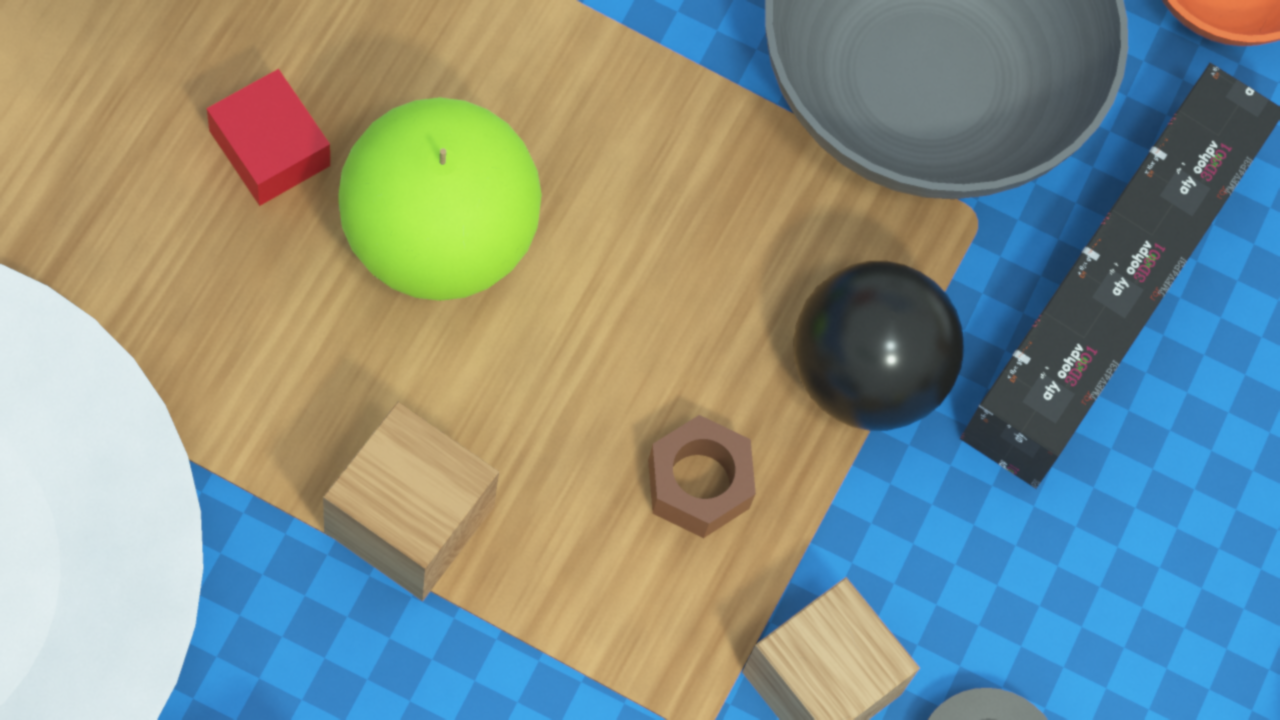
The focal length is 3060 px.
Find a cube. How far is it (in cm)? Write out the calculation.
Pixel: (410, 500)
Edge pixels: (353, 458), (466, 542)
Size in pixels = sqrt((466 - 353)**2 + (542 - 458)**2) = 141 px
True size ~ 5.5 cm
Distance from the camera = focal length * true size / size in pixels = 3060 * 5.5 / 141 = 119.4 cm
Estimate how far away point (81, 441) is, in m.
1.179
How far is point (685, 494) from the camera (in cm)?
118.1
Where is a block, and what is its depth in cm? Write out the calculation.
Pixel: (269, 137)
Edge pixels: (238, 91), (299, 182)
Size in pixels = sqrt((299 - 238)**2 + (182 - 91)**2) = 110 px
True size ~ 4.4 cm
Distance from the camera = focal length * true size / size in pixels = 3060 * 4.4 / 110 = 122.4 cm
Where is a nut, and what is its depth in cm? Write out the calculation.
Pixel: (713, 447)
Edge pixels: (650, 452), (752, 500)
Size in pixels = sqrt((752 - 650)**2 + (500 - 452)**2) = 113 px
True size ~ 4.4 cm
Distance from the camera = focal length * true size / size in pixels = 3060 * 4.4 / 113 = 119.2 cm
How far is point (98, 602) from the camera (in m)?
1.160
